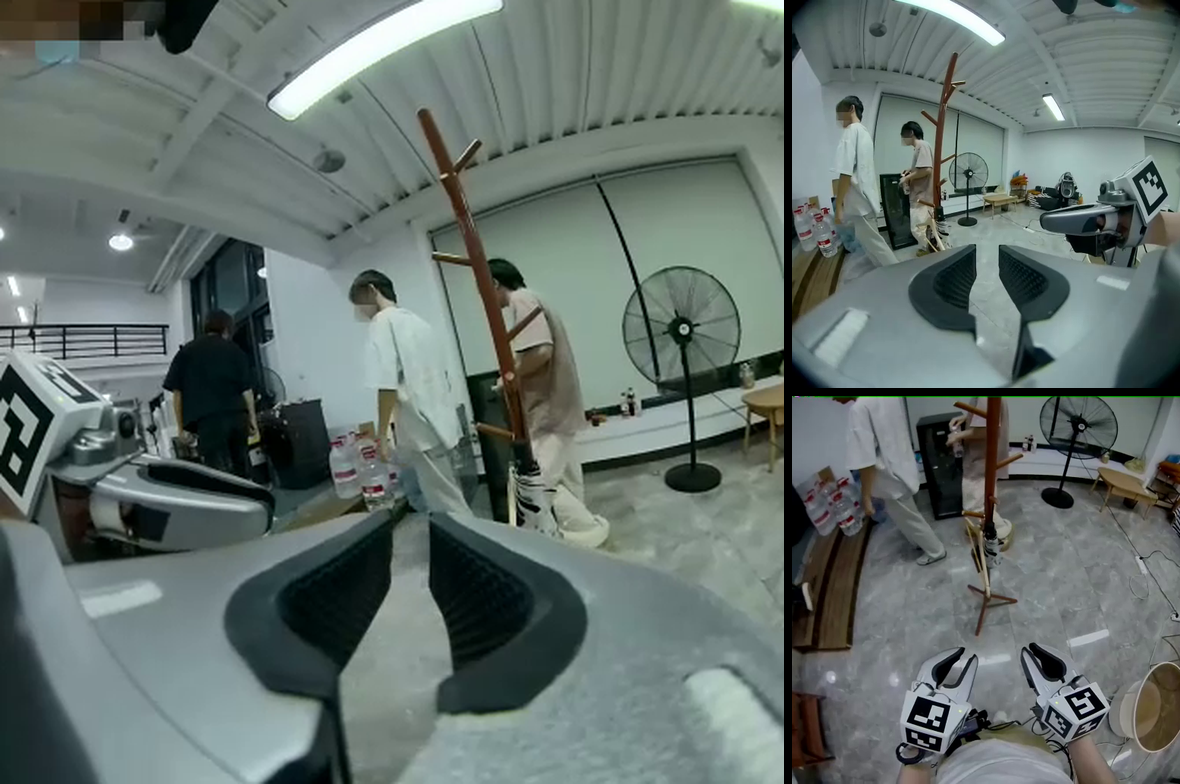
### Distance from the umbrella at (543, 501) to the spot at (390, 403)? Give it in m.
0.76

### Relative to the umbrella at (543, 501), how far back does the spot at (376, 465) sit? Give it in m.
1.67

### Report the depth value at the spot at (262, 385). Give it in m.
3.57

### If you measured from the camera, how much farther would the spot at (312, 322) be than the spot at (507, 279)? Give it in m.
1.94

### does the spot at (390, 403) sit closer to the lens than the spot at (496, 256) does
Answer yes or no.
yes

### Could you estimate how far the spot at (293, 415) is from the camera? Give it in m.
2.49

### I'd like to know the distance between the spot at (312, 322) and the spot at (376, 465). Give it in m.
1.93

